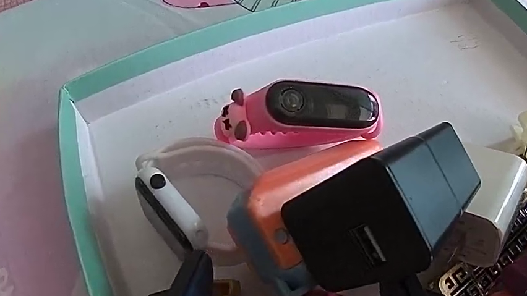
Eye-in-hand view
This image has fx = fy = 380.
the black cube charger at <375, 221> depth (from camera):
9.0 cm
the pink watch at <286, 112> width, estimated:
2.6 cm
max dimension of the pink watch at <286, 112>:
6.4 cm
